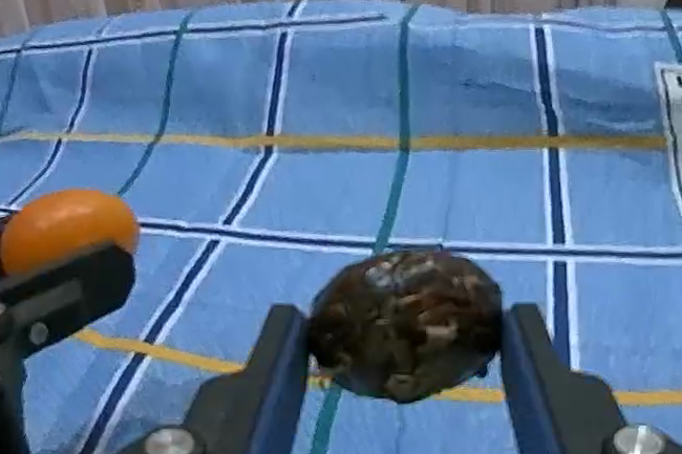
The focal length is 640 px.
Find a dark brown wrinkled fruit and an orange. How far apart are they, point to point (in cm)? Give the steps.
Dark brown wrinkled fruit: pixel (403, 326), depth ≈ 11.1 cm
Orange: pixel (52, 228), depth ≈ 15.3 cm
Offset across the image ≈ 9.4 cm
Depth offset = 15.3 - 11.1 = 4.2 cm
Straight-line distance = √(offset across the image² + depth offset²) = √(9.4² + 4.2²) = 10.3 cm
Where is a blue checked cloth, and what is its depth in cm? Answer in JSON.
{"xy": [536, 147], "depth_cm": 32.6}
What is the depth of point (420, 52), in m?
0.352
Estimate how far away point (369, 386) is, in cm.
11.4
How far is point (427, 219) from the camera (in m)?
0.293
